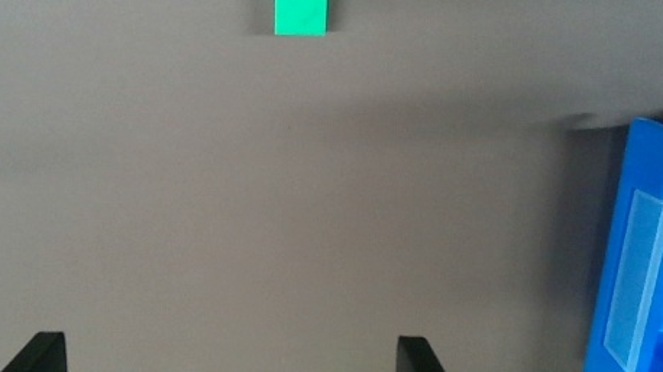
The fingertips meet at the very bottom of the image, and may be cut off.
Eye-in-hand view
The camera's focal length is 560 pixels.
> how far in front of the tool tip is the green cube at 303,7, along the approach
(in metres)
Close to 0.227 metres.
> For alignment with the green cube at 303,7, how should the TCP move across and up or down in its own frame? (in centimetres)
It's 3.4 centimetres to the right and 14.4 centimetres up in the gripper's frame.
